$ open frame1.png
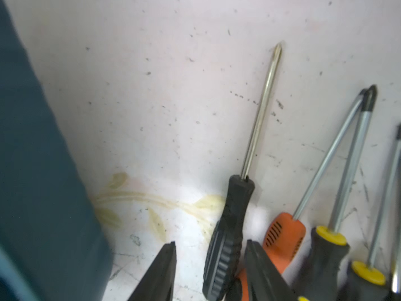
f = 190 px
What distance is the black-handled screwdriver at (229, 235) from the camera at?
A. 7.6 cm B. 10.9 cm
B
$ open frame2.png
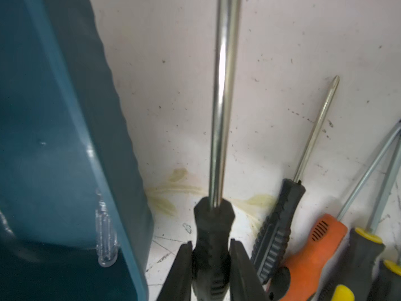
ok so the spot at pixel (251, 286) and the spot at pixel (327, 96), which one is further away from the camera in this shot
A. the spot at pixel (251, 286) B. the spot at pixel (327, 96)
B
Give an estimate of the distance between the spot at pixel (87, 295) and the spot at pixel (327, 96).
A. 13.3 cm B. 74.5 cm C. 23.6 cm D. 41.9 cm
C
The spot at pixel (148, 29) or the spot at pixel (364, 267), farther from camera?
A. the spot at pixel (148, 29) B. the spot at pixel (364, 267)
A
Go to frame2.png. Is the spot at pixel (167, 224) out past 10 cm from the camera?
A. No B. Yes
B
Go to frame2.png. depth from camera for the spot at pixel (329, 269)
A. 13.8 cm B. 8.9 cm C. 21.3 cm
A
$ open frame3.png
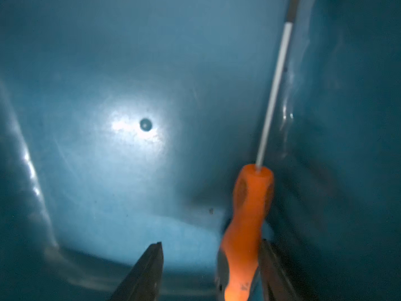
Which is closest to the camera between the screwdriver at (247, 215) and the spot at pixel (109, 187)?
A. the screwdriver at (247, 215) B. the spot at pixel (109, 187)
A
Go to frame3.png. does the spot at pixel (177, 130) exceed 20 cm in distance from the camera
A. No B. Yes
A
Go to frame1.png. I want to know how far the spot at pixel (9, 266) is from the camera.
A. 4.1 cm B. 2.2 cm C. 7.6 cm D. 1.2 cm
C
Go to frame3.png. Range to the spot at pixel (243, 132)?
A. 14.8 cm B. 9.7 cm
B
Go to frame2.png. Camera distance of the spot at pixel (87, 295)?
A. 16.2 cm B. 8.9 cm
A
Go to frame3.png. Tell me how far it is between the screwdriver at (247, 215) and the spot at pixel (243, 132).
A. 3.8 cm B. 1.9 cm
A
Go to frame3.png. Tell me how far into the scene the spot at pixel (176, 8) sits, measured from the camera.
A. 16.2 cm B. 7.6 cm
B
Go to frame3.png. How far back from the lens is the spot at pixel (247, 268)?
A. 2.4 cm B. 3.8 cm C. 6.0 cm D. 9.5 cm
D
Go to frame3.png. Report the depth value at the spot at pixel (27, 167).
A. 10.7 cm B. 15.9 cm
A
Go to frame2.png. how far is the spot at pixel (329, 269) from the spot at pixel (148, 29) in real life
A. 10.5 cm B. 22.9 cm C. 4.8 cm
B
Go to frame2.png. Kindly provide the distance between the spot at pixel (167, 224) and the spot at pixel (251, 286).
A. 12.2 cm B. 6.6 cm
A
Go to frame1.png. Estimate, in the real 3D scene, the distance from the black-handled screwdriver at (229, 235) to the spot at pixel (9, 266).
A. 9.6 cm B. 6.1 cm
A
